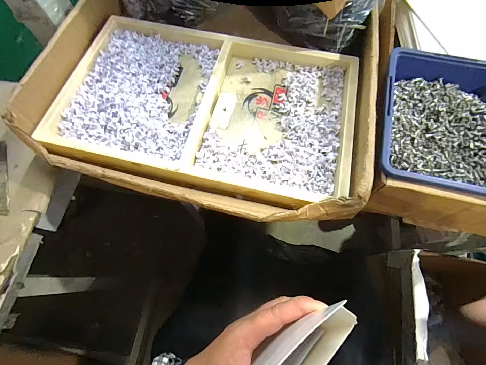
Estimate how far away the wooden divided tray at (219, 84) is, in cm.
27.6
